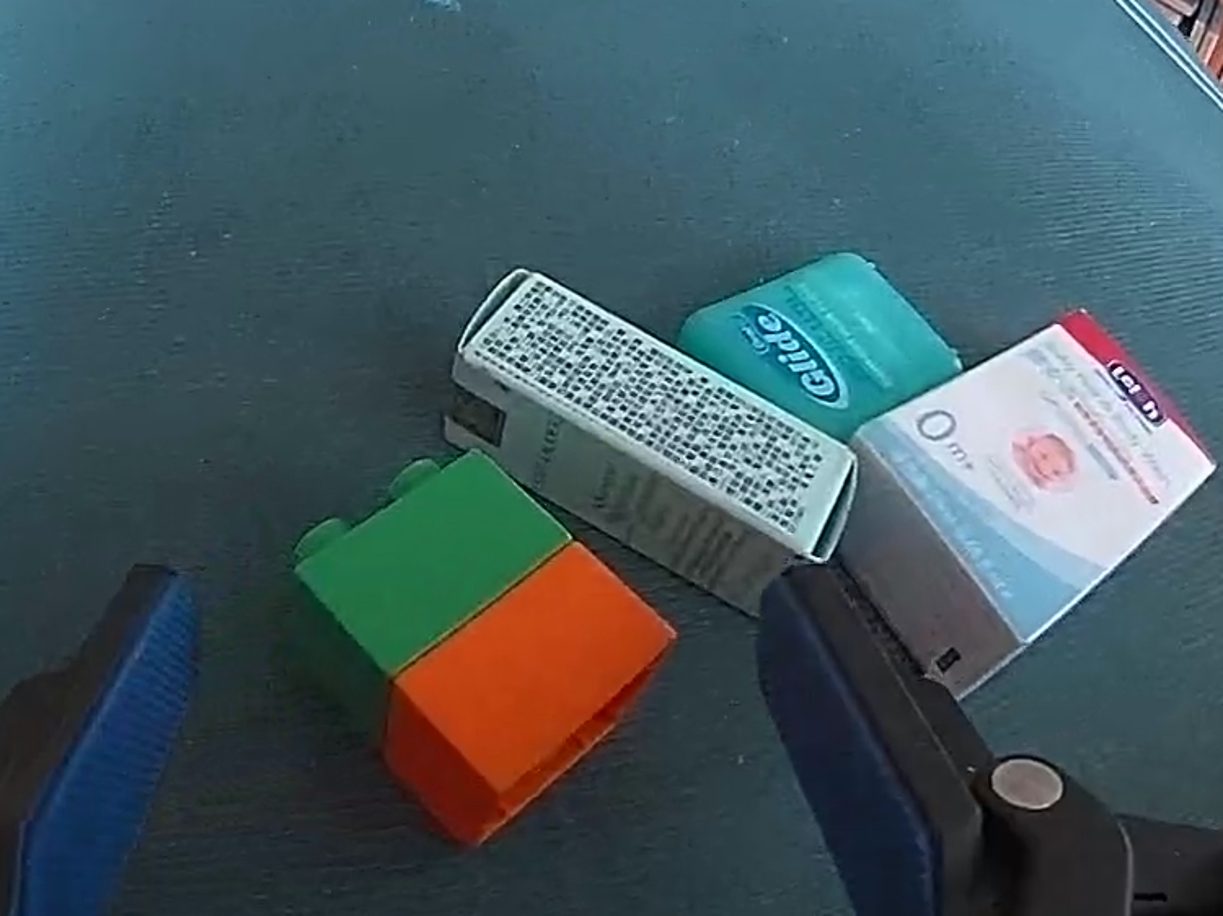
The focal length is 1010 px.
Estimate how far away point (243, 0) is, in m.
0.263
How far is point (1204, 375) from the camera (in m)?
0.203
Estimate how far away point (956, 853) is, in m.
0.064
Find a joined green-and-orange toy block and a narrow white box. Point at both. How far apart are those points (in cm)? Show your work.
Joined green-and-orange toy block: pixel (465, 633), depth ≈ 11.4 cm
Narrow white box: pixel (582, 405), depth ≈ 14.9 cm
Gap in the image plane ≈ 3.0 cm
Depth gap = 14.9 - 11.4 = 3.5 cm
Total distance = sqrt(gap in the image plane^2 + depth gap^2) = sqrt(3.0^2 + 3.5^2) = 4.6 cm
